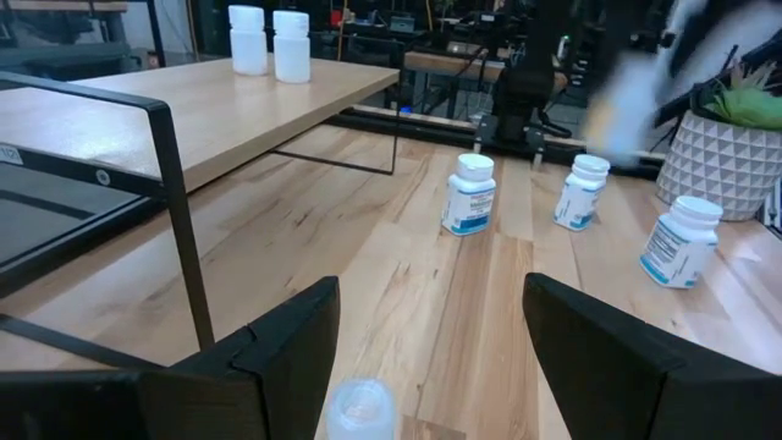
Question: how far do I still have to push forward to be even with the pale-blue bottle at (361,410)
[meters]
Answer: 0.046 meters ahead.

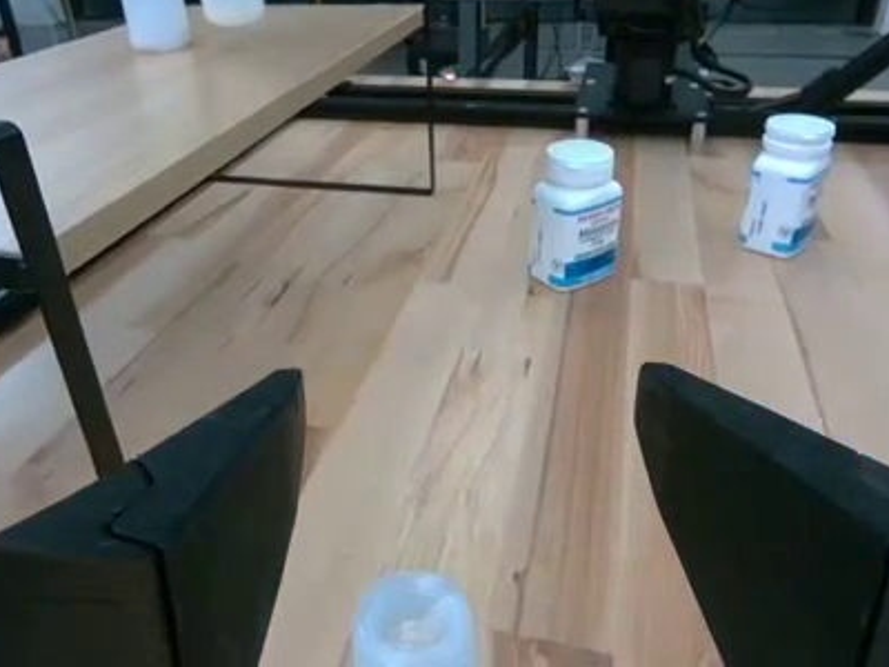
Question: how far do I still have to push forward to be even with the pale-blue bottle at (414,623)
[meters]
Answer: 0.047 meters ahead.

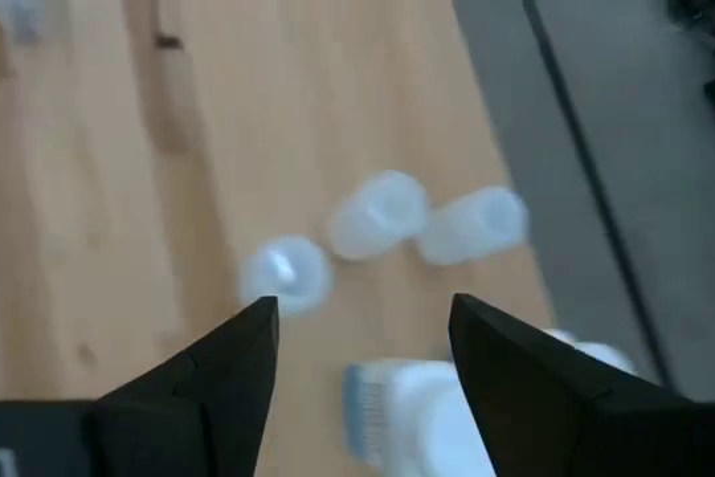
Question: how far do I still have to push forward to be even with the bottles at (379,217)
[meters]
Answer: 0.084 meters ahead.

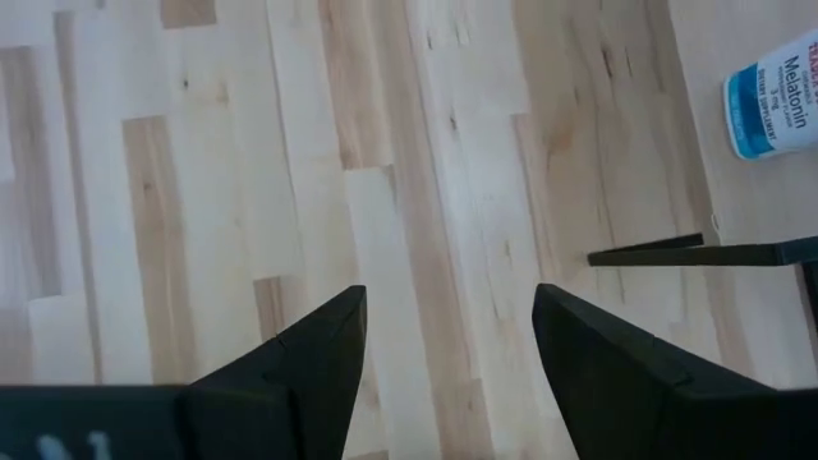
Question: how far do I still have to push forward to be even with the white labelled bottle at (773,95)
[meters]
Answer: 0.112 meters ahead.

